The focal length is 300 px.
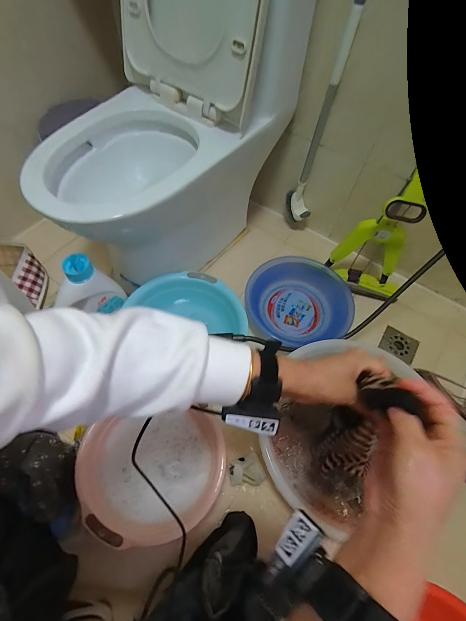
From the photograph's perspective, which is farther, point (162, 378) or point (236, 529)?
point (236, 529)

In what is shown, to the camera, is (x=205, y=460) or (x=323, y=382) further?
(x=205, y=460)

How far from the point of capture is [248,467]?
650mm

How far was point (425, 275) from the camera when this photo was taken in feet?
3.082

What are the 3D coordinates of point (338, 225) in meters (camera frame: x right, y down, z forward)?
(0.330, -0.262, 0.979)

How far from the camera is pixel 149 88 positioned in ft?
2.400

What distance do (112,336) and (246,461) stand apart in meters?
0.542

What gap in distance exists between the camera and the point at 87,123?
0.684m

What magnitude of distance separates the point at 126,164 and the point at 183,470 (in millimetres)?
728

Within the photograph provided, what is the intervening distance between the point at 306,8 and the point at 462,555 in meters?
1.201

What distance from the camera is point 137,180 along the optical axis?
75.9cm

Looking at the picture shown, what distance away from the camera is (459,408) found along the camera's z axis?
74.8cm

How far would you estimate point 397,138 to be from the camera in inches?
31.18

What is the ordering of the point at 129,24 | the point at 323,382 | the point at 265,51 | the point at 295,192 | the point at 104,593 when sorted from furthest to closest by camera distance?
1. the point at 295,192
2. the point at 129,24
3. the point at 265,51
4. the point at 104,593
5. the point at 323,382

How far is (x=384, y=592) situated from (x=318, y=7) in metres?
0.979

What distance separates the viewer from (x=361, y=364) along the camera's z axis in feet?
1.122

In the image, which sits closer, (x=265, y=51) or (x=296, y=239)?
(x=265, y=51)

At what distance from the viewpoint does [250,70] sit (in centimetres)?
58.8

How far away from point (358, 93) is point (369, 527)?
0.892 m

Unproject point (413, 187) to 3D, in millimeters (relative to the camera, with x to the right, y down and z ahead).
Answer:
(378, -254, 663)

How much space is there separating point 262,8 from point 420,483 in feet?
2.421

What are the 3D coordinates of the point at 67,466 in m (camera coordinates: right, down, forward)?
(-0.331, 0.316, 0.559)

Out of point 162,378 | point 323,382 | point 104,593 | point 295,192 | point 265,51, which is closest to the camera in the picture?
point 162,378
